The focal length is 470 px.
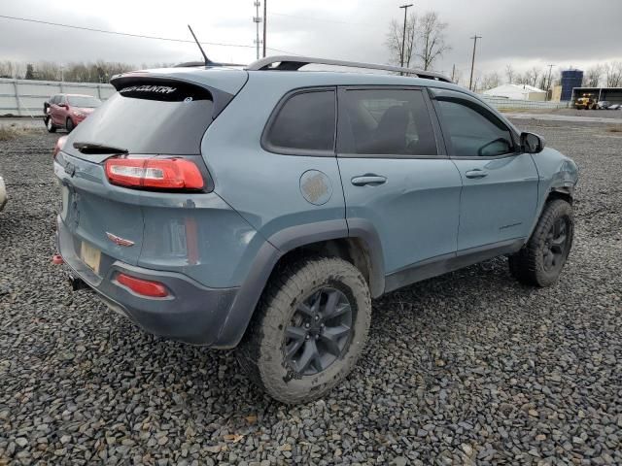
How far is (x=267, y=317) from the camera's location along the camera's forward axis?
2.24 metres

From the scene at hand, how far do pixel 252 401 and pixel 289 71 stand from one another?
1790 millimetres

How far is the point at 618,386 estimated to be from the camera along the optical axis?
2703mm

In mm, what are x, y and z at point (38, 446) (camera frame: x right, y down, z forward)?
(-1242, 972, 2150)

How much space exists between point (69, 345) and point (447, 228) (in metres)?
2.55

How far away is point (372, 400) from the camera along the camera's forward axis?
8.40ft

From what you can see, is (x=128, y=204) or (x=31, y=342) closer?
(x=128, y=204)

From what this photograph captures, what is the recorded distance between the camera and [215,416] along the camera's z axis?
240cm

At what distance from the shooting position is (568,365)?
115 inches

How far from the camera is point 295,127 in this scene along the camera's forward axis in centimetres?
238

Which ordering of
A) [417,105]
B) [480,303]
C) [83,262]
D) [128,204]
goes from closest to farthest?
[128,204] → [83,262] → [417,105] → [480,303]

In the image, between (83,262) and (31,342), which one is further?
(31,342)

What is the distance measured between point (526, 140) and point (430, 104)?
1044mm

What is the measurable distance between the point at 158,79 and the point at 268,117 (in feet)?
1.93

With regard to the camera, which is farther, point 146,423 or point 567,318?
point 567,318

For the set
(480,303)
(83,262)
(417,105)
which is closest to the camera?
(83,262)

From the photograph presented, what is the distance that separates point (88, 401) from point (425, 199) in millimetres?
2177

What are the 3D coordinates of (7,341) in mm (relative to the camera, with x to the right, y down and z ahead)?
(-1955, 698, 3039)

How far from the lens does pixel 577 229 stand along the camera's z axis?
6211 mm

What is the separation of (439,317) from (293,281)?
1.66m

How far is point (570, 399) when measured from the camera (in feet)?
8.46

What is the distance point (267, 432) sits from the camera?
90.9 inches

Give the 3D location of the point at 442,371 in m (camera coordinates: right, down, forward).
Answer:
(0.79, 0.83, 2.84)
